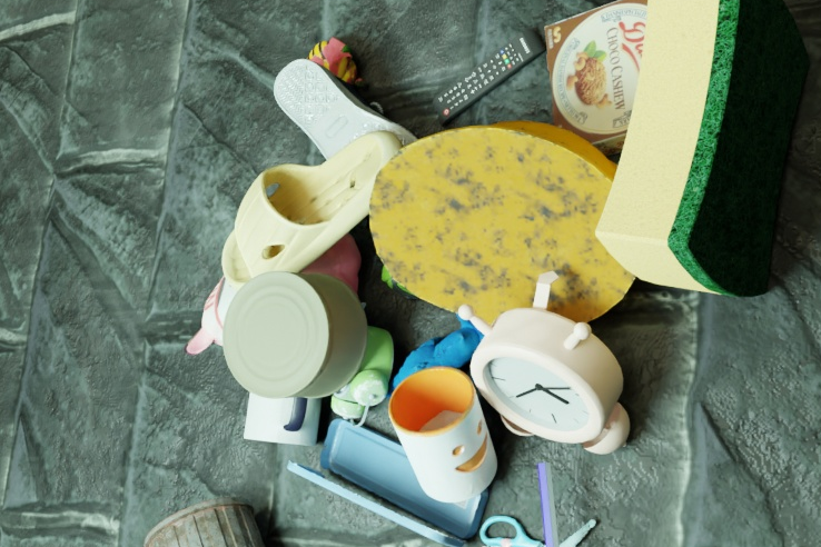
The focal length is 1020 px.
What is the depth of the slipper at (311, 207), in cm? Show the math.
Opposite edges: (224, 276), (392, 133)
Real span across the view ≈ 23.1 cm
Span in pixels = √((392 - 224)² + (276 - 133)²) = 221 px
Distance = focal length × real span / span in pixels = 1020 × 23.1 / 221 = 106.6 cm
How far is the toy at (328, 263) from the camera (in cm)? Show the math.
Opposite edges: (187, 341), (359, 274)
Real span across the view ≈ 20.9 cm
Span in pixels = √((359 - 187)² + (341 - 274)²) = 185 px
Distance = focal length × real span / span in pixels = 1020 × 20.9 / 185 = 115.2 cm
